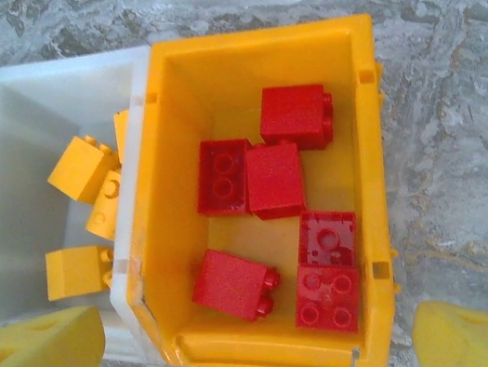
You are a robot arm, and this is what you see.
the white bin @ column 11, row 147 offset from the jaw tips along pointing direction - 0.158 metres.
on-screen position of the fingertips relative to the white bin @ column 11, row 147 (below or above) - Below.
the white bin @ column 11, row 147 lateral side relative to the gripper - Left.
